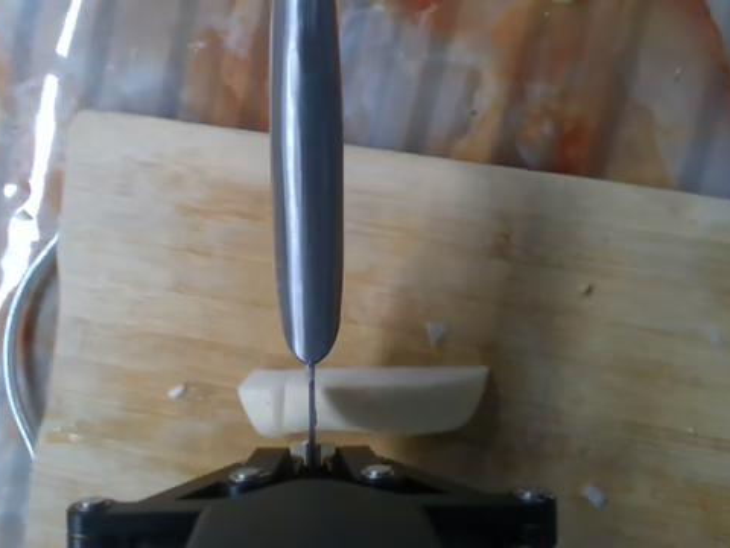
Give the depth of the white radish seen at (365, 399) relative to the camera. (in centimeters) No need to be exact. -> 27
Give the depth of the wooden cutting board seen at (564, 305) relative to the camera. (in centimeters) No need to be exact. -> 30
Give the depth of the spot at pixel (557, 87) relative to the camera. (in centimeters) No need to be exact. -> 31
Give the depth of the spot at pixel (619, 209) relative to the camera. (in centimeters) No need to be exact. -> 29
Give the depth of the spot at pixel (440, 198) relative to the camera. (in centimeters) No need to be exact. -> 30
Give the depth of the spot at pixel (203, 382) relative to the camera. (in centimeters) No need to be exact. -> 31
